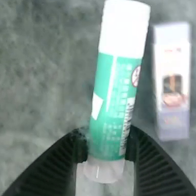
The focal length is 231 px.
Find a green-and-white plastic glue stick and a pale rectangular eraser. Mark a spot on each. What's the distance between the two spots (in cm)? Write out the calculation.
Green-and-white plastic glue stick: pixel (116, 96), depth ≈ 10.5 cm
Pale rectangular eraser: pixel (171, 82), depth ≈ 11.5 cm
Offset across the image ≈ 2.8 cm
Depth offset = 11.5 − 10.5 = 1.0 cm
Total distance = √(offset across the image² + depth offset²) = √(2.8² + 1.0²) = 3.0 cm
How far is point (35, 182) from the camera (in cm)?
8.6
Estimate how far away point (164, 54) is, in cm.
11.0
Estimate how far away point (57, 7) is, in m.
0.116
